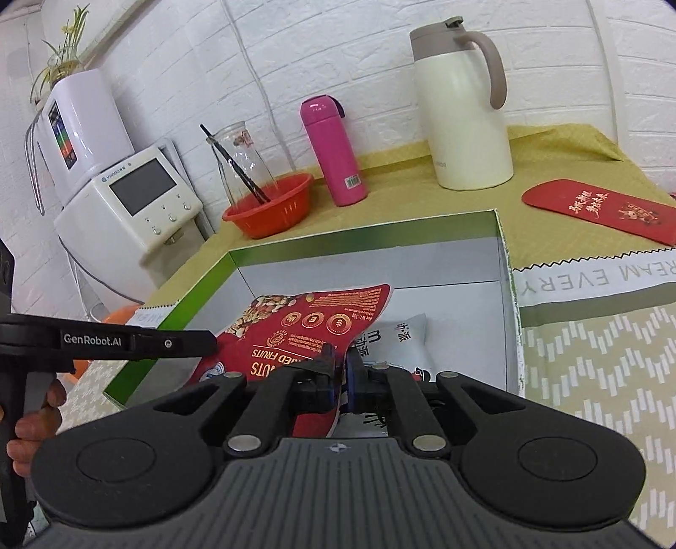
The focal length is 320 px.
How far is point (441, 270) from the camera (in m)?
0.262
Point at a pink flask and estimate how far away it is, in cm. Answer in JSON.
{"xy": [322, 113], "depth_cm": 47.2}
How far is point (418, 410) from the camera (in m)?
0.069
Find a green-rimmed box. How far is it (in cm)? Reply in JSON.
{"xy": [444, 267], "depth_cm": 26.0}
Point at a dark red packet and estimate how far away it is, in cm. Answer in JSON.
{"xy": [545, 197], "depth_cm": 33.6}
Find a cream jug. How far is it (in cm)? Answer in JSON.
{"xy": [461, 88], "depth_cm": 35.8}
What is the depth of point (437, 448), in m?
0.051
